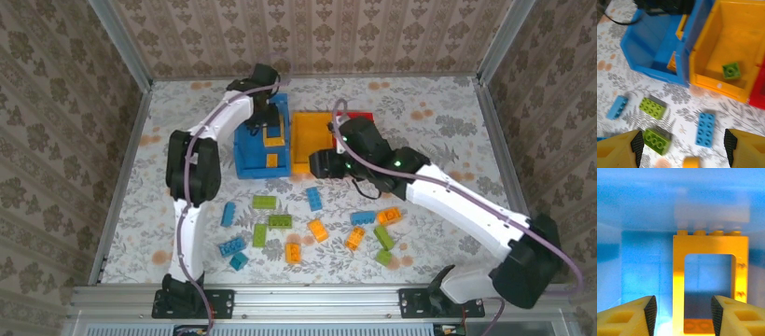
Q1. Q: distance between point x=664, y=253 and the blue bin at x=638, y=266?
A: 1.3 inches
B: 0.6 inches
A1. A

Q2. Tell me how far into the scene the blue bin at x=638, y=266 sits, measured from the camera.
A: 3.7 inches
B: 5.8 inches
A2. B

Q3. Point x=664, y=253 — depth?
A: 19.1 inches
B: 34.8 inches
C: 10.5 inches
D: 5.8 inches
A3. D

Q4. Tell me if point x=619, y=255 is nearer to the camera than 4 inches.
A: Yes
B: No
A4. B

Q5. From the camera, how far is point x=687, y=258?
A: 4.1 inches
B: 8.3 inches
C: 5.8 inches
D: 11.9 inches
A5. C

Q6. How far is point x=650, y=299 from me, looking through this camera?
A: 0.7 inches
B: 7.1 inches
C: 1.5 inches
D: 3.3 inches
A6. D

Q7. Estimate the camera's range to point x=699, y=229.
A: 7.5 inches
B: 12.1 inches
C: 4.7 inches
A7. C

